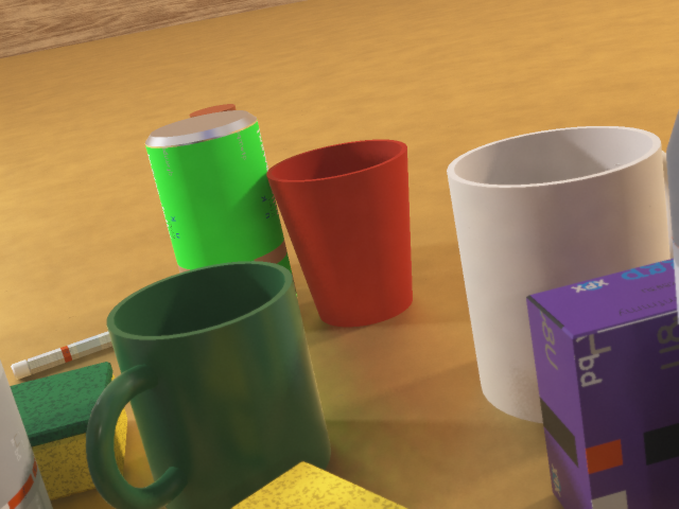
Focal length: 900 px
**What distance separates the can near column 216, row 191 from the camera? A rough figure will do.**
~501 mm.

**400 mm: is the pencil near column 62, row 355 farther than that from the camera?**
Yes.

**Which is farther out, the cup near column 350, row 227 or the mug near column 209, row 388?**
The cup.

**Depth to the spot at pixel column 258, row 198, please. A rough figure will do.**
~516 mm.

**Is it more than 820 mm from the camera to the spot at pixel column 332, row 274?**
No.

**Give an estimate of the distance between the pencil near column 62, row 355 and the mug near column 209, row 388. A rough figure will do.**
~232 mm.

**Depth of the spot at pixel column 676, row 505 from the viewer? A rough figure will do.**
~297 mm.

